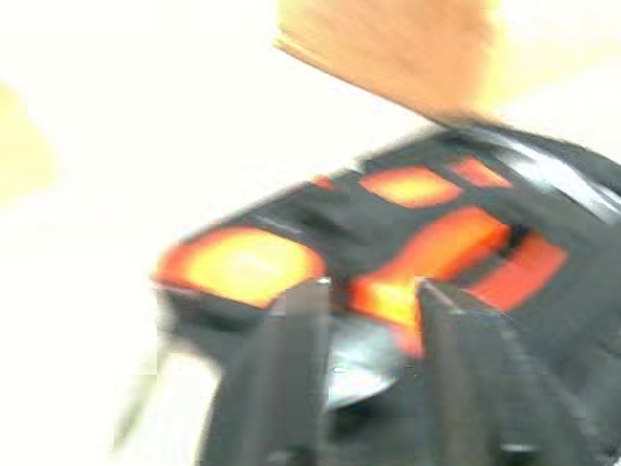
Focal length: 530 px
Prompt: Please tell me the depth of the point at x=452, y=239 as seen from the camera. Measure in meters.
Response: about 0.219 m

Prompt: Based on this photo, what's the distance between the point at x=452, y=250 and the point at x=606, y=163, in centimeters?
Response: about 15.6 cm

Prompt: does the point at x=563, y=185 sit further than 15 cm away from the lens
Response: yep

